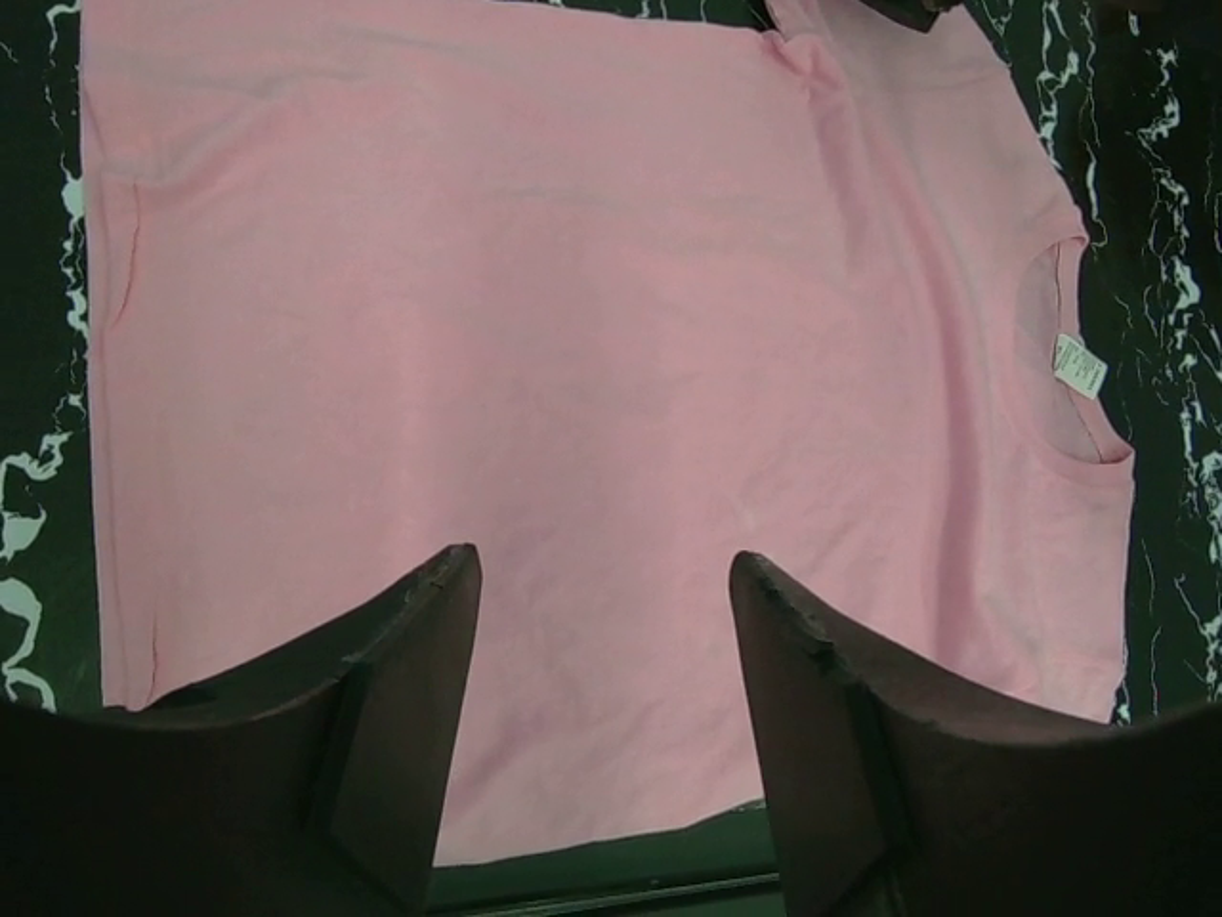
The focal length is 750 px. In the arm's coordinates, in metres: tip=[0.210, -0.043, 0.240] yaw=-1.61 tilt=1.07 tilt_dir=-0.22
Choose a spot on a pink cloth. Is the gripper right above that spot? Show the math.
Pink cloth: at (608, 300)
Going straight down, the gripper lands at: (457, 579)
Offset right in the picture ≈ 0.074 m
Offset up in the picture ≈ 0.155 m
Picture right, in the arm's axes = (cos(yaw), sin(yaw)) = (cos(-1.61), sin(-1.61)) = (-0.039, -0.999)
Picture up, in the arm's axes = (-sin(yaw), cos(yaw)) = (0.999, -0.039)
Move = offset right × picture right + offset up × picture up = 0.074 × (-0.039, -0.999) + 0.155 × (0.999, -0.039) = (0.152, -0.080) m
Goal = tip + move = (0.210, -0.043) + (0.152, -0.080) = (0.362, -0.123) m
Distance to move = √(0.152² + (-0.080)²) = 0.172 m
Lined up (within 0.02 m)? 0.172 ≥ 0.02, so no
